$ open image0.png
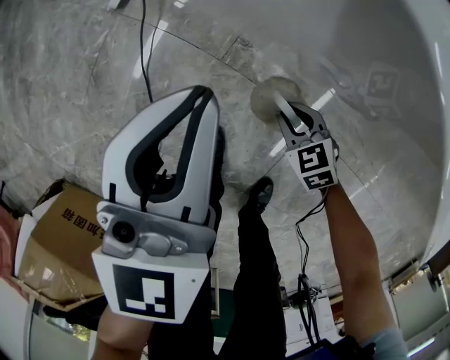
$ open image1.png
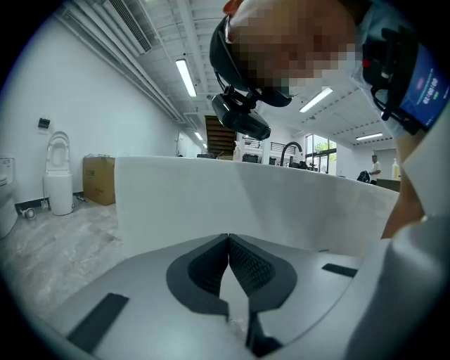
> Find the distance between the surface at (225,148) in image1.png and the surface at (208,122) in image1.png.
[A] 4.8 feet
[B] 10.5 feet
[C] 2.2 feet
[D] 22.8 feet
[A]
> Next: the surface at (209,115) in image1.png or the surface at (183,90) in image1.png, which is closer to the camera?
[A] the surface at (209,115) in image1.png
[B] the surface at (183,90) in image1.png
[B]
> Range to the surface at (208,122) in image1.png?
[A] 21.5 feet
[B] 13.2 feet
[B]
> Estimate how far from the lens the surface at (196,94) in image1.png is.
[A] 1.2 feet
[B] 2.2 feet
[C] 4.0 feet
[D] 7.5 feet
[D]
